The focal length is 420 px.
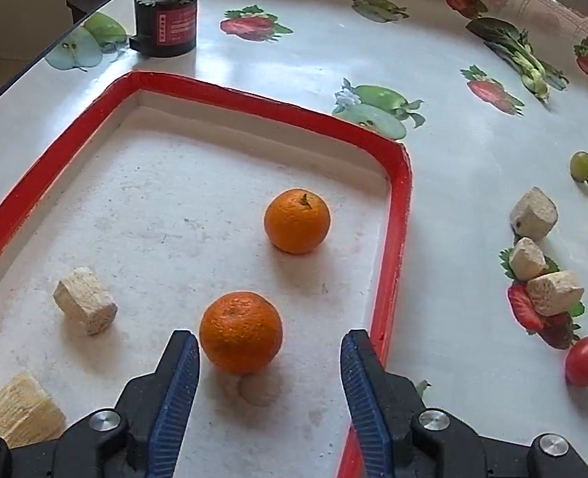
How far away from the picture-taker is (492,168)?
0.32 meters

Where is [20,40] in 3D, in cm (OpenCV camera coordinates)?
(-123.6, -91.4, 143.6)

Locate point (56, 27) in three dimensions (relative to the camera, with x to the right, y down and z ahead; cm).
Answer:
(-99.9, -90.5, 138.9)

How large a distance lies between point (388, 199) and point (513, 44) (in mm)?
394

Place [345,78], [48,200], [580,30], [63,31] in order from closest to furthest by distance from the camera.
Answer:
[48,200]
[345,78]
[580,30]
[63,31]

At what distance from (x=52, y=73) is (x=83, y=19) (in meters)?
0.08

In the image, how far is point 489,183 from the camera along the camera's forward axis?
305mm

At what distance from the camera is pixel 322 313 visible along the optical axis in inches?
8.38

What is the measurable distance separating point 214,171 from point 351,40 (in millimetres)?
255

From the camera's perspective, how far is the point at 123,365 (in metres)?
0.18

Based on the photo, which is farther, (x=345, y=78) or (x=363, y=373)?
(x=345, y=78)

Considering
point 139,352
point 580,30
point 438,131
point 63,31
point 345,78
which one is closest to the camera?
point 139,352

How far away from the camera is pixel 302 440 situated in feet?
0.56

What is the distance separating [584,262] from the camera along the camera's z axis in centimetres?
27.5

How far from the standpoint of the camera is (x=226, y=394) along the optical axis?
0.18 metres

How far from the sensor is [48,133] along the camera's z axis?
0.26m

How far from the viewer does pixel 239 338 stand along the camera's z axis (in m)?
0.17

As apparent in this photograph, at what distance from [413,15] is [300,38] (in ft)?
0.72

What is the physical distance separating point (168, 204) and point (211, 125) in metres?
0.08

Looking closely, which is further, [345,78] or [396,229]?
[345,78]

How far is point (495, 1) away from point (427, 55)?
0.27 meters

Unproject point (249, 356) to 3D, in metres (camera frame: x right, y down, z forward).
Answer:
(-0.018, 0.050, 0.169)
